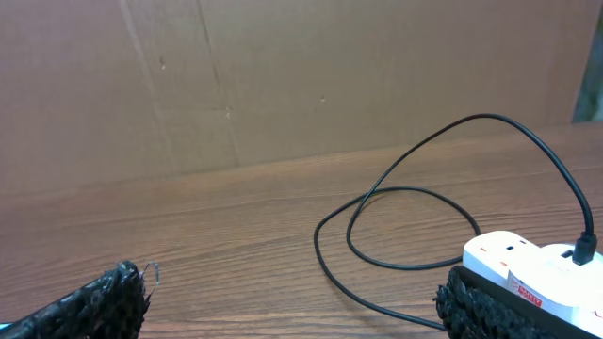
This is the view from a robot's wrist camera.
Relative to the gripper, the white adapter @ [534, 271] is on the right.
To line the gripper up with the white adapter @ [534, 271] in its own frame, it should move 19 centimetres right and 11 centimetres down.
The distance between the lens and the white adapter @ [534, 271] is 24 centimetres.
